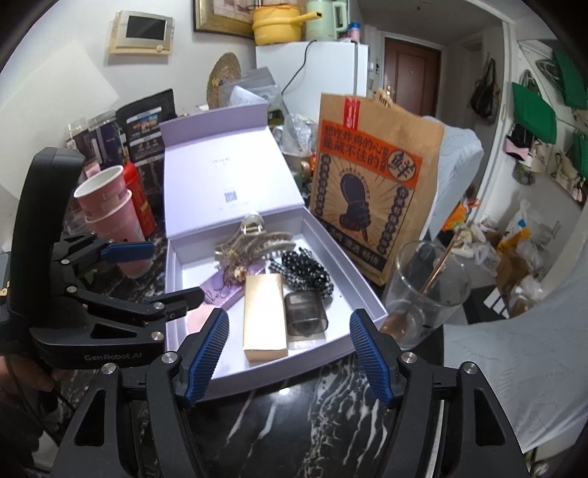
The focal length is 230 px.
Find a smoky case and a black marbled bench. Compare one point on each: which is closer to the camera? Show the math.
Smoky case: at (307, 313), depth ≈ 23.8 cm
Black marbled bench: at (294, 411), depth ≈ 19.0 cm
Comparison: 19.0 < 23.8
Answer: black marbled bench
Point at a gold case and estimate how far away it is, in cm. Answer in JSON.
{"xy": [265, 316], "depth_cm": 23.1}
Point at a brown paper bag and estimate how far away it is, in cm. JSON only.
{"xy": [371, 183], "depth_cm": 24.9}
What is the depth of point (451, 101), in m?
1.91
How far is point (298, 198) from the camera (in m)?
0.36
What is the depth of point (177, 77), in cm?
52.8
